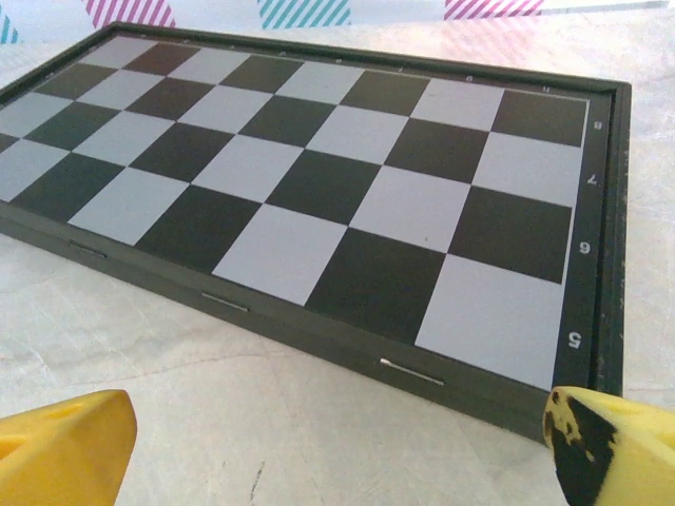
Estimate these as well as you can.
Tell me the horizontal and vertical moves to align the end effector with the checkerboard at [316, 179]. Reply in plain English.
Answer: The end effector points straight at the checkerboard at [316, 179] after shifting 0.4 in to the left and 0.8 in up.
How far does the arm still need to advance before the fingertips are even with the checkerboard at [316, 179]? Reply in plain English.
Answer: The approach depth from the fingertips to the checkerboard at [316, 179] is about 4.5 in.
